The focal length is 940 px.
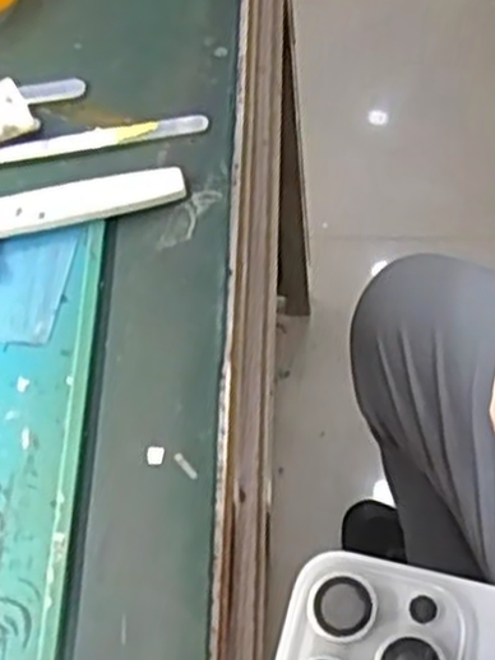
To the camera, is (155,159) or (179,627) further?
(155,159)

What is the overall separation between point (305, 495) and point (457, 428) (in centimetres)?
47.7

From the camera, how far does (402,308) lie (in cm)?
63.7

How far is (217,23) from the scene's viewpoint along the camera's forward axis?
0.383m

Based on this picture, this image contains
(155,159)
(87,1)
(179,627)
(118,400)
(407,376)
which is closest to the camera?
(179,627)

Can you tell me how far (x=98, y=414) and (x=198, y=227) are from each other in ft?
0.251

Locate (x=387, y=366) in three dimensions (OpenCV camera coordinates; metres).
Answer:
(0.097, 0.025, 0.647)

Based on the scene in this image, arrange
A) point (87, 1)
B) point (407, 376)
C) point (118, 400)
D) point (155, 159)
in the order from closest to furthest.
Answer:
point (118, 400)
point (155, 159)
point (87, 1)
point (407, 376)

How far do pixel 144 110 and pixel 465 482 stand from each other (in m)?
0.355

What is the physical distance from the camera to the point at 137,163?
35.7 centimetres

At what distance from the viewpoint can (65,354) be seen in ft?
1.055

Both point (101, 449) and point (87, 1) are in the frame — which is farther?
point (87, 1)

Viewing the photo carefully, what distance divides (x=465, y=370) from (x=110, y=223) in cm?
33.2

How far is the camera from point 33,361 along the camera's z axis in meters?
0.321

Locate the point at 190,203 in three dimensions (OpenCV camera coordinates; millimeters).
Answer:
(-20, -46, 343)

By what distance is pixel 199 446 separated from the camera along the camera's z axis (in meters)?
0.305

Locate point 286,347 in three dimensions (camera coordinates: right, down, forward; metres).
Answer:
(0.049, 0.021, 1.161)

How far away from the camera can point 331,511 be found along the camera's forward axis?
105.6 centimetres

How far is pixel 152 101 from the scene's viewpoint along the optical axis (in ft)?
1.209

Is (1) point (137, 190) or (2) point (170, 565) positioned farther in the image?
(1) point (137, 190)

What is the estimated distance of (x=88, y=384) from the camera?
0.317 metres
